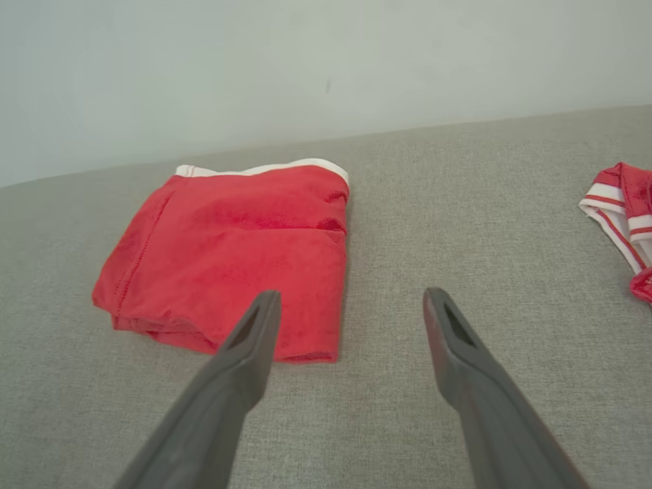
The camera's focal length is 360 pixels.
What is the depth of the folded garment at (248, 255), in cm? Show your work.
Actual size ≈ 16.1 cm
Edges: (117, 244), (345, 264)
Size in pixels = √((345 − 117)² + (264 − 244)²) = 229 px
Distance = focal length × actual size / size in pixels = 360 × 16.1 / 229 = 25.3 cm
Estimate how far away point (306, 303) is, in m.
0.214
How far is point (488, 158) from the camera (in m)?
0.322
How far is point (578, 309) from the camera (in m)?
0.215
